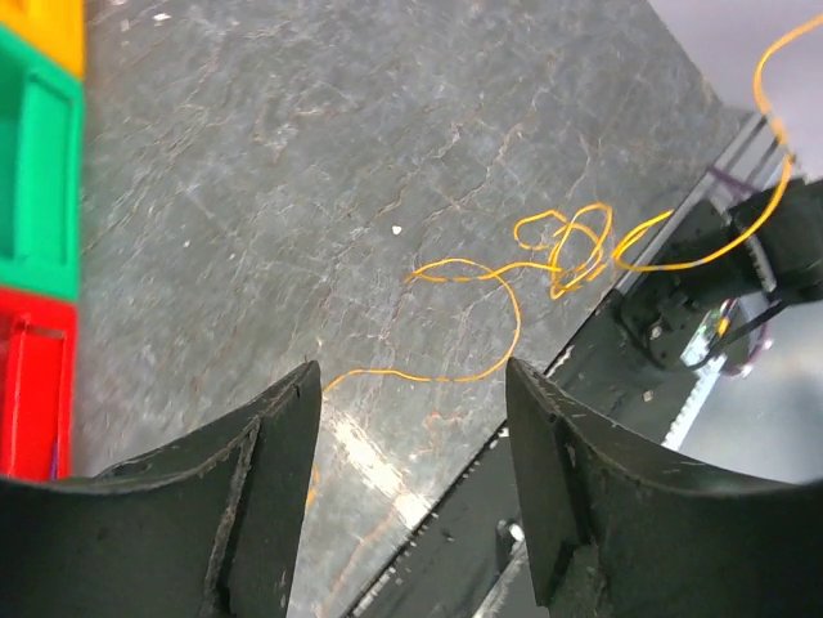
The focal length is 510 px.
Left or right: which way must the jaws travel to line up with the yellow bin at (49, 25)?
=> left
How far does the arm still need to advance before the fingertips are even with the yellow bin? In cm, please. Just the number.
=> 18.8
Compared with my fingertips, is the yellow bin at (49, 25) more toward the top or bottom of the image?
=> top
